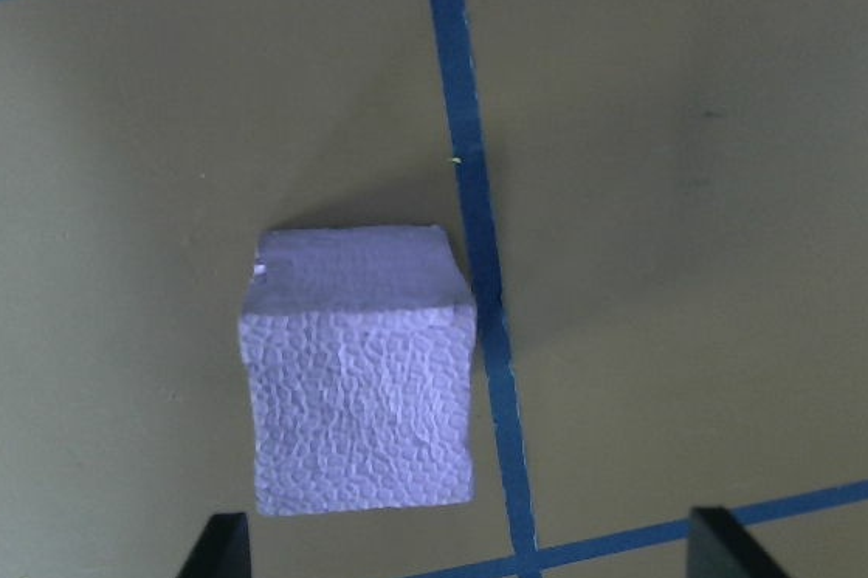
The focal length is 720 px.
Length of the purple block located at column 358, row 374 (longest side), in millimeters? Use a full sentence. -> Taking its longest dimension, the purple block located at column 358, row 374 measures about 83 millimeters.
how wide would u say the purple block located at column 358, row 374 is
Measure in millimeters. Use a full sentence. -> A gripper closing on the purple block located at column 358, row 374 needs an opening of about 55 millimeters.
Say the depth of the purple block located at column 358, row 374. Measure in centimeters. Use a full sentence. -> The purple block located at column 358, row 374 sits 17.7 centimeters from the camera.
